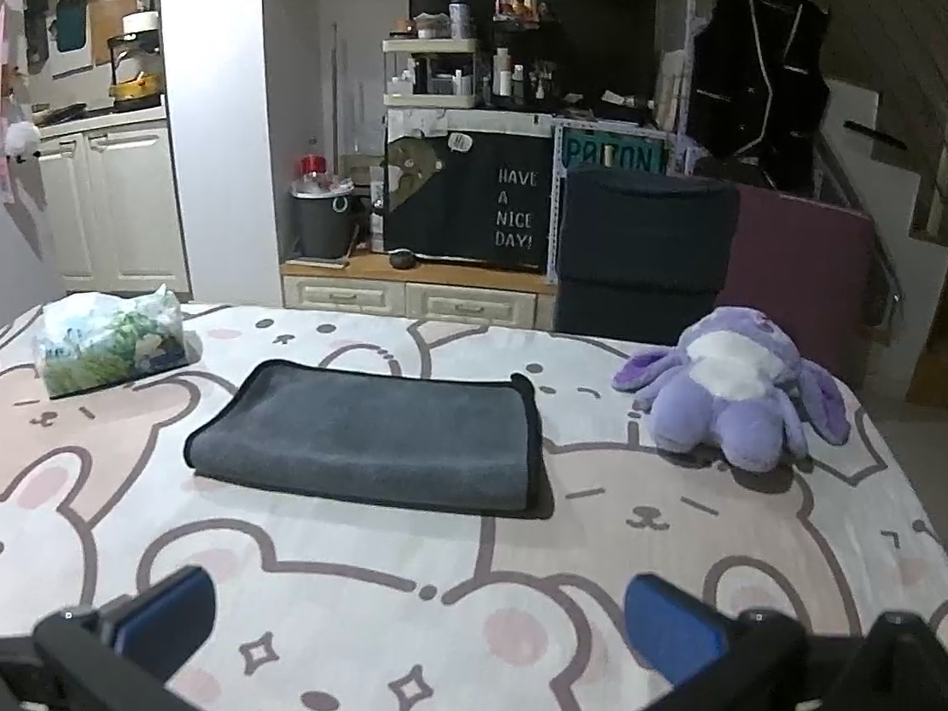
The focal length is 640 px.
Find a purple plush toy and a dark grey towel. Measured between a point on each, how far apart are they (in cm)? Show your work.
Purple plush toy: pixel (730, 380), depth ≈ 55.1 cm
Dark grey towel: pixel (299, 430), depth ≈ 57.5 cm
Offset across the image ≈ 40.6 cm
Depth offset = 57.5 - 55.1 = 2.4 cm
Total distance = √(offset across the image² + depth offset²) = √(40.6² + 2.4²) = 40.7 cm
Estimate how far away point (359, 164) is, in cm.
251.8
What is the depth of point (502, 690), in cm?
36.9
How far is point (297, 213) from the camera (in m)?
2.374
